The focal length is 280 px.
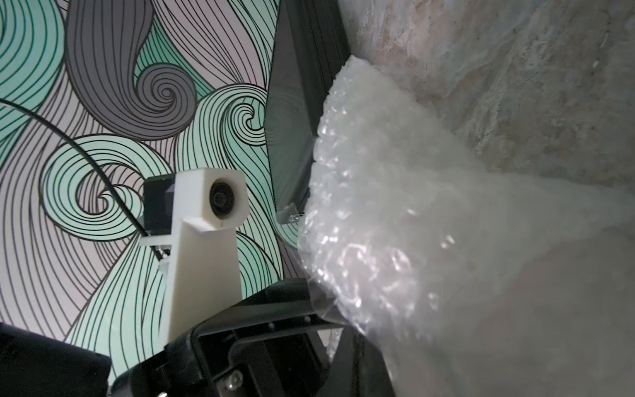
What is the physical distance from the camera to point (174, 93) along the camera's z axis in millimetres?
540

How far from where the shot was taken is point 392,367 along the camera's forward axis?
0.080 metres

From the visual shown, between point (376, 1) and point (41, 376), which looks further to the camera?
point (376, 1)

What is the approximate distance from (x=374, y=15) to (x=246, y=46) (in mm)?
378

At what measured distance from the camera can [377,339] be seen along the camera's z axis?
3.19 inches

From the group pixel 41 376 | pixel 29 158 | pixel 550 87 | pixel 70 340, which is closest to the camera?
pixel 550 87

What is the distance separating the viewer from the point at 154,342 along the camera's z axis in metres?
0.571

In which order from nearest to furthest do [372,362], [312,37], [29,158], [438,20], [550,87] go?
[372,362] < [550,87] < [438,20] < [312,37] < [29,158]

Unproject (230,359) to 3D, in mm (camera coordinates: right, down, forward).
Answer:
(-35, 61, 124)

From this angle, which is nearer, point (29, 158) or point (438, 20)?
point (438, 20)

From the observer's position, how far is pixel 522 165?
0.137m

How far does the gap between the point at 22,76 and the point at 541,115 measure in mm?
670

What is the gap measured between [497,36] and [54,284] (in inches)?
26.52

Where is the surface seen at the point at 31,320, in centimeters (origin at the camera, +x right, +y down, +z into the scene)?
(-44.0, 17.4, 51.0)

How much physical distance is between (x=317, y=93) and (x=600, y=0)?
0.217m

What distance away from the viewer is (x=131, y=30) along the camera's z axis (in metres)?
0.510

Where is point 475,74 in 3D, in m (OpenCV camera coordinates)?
(0.099, -0.072, 0.160)

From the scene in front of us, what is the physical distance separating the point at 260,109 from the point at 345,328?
0.558 metres

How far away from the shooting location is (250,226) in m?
0.610

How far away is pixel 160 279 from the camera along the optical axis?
1.841 ft

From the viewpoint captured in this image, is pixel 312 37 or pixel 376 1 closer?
pixel 376 1

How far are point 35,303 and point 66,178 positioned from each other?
188 millimetres

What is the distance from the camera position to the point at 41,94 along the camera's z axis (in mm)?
486
